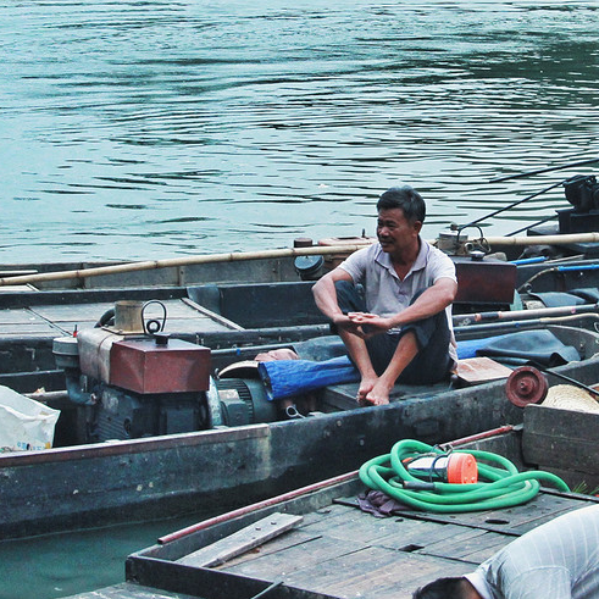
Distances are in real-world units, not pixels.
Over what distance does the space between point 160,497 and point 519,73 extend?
15014mm

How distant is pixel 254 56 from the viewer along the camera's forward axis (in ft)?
80.8

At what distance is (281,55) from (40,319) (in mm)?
14141

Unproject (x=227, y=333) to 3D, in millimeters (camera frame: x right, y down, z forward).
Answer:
(-441, 208, 10554)

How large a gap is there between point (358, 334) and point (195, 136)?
1044 centimetres

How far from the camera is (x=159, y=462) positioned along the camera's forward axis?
9.18 meters

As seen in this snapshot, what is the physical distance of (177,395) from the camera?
936cm

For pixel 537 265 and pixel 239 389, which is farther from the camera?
pixel 537 265

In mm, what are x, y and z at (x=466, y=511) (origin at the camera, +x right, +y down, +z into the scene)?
(788, 998, 8098)

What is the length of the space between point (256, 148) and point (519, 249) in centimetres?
663

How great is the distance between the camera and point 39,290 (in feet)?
38.2

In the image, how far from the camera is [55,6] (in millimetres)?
29386

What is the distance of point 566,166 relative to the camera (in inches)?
578

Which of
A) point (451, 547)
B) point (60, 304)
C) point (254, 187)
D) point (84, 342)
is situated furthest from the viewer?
point (254, 187)

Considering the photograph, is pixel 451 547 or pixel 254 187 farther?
pixel 254 187

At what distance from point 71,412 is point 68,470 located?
0.90 meters

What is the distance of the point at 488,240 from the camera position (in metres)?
12.5

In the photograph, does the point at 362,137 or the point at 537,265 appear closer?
the point at 537,265

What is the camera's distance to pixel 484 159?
18.1 m

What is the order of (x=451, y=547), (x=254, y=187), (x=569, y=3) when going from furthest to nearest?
(x=569, y=3), (x=254, y=187), (x=451, y=547)

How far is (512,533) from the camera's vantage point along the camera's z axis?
7755 mm

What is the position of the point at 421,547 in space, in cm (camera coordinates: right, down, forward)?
(54, 110, 766)

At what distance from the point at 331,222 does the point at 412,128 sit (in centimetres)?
444
